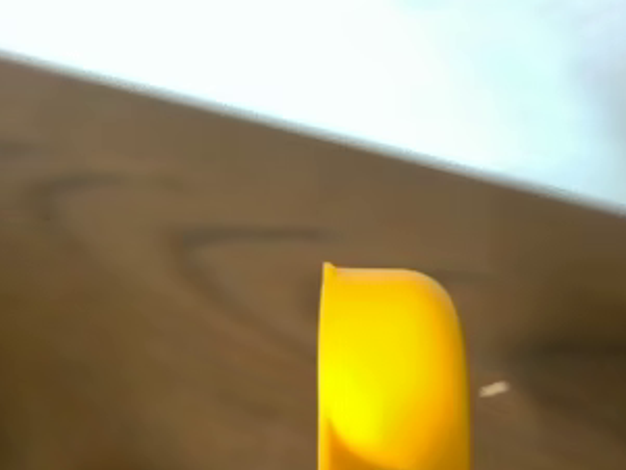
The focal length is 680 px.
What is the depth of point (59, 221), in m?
0.426
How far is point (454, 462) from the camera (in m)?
0.132
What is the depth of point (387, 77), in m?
0.361
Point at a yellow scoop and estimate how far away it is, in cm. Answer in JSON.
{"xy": [392, 396], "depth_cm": 12.9}
